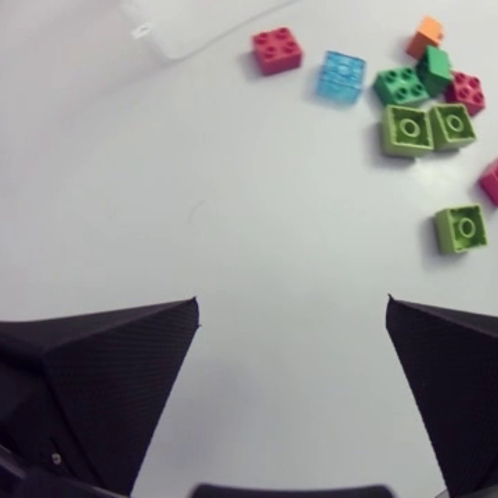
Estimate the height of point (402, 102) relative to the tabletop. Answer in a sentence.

It's 1.8 centimetres up.

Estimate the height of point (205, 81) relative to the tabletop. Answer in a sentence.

It's 0.0 centimetres up.

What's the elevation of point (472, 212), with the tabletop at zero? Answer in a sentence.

Its height is 1.6 centimetres.

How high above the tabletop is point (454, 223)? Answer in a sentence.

It's 1.5 centimetres up.

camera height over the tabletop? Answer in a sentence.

It's 20.6 centimetres up.

